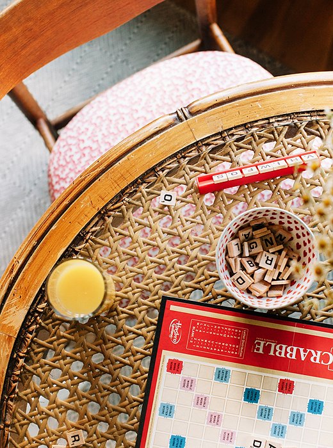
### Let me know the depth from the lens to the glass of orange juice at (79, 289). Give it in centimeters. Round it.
approx. 84 centimetres

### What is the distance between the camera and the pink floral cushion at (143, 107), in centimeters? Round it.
approx. 102 centimetres

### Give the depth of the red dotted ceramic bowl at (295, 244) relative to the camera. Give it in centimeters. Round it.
approx. 79 centimetres

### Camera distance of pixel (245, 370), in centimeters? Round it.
approx. 80 centimetres

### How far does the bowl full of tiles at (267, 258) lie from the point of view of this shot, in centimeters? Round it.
approx. 79 centimetres

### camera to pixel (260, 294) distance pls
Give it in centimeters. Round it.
approx. 78 centimetres

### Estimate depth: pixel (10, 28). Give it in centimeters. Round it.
approx. 85 centimetres

